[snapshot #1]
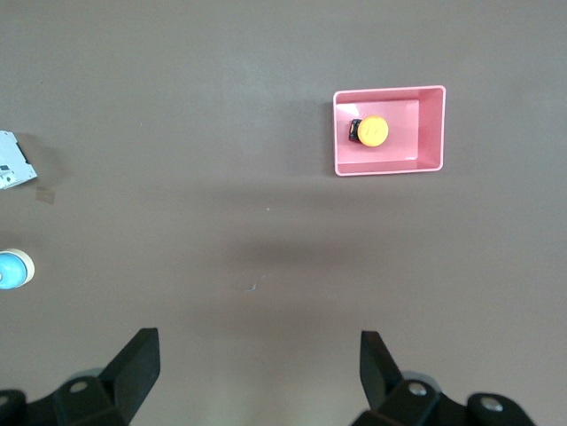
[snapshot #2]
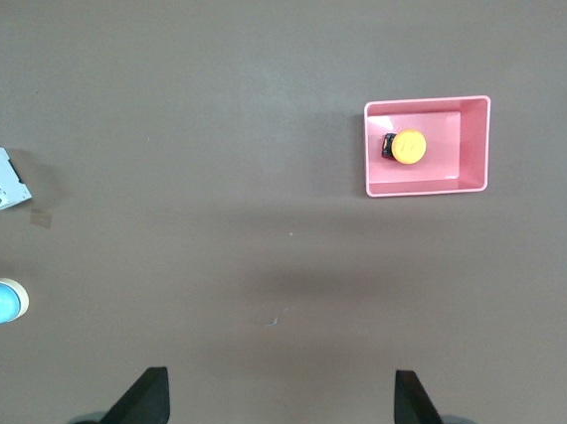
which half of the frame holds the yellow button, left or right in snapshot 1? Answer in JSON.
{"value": "right"}
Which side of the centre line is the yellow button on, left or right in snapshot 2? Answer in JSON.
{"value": "right"}
